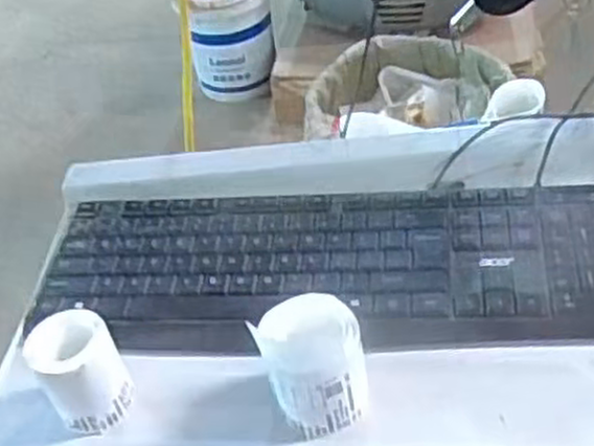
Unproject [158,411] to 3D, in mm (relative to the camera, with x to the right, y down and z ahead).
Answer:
(-87, 118, 519)

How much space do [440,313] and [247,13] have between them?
2.078m

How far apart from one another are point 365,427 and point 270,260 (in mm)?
139

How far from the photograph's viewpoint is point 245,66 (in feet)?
8.068

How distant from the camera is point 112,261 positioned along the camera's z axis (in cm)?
59.2

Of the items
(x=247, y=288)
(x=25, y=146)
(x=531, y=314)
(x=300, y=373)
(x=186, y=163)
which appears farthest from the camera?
(x=25, y=146)

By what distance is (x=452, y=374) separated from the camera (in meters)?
0.491

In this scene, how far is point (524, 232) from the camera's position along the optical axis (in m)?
0.547

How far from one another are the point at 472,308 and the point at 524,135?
7.04 inches

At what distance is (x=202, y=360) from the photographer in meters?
0.536

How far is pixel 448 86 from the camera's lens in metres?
1.429

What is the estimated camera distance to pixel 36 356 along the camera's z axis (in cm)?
49.7

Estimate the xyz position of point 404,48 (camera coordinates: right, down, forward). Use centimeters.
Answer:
(19.3, -31.3, 147.3)

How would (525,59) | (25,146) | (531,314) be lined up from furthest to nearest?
1. (25,146)
2. (525,59)
3. (531,314)

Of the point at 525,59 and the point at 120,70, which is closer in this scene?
the point at 525,59

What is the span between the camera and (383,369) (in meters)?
0.493

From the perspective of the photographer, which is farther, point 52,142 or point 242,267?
point 52,142

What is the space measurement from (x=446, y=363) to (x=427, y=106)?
993mm

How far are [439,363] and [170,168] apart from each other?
0.294 metres

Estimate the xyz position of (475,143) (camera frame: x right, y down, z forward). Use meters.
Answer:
(0.139, -0.062, 0.636)

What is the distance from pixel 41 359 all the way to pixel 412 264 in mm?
240

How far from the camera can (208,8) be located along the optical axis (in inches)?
95.93

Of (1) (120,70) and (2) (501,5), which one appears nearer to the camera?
(2) (501,5)
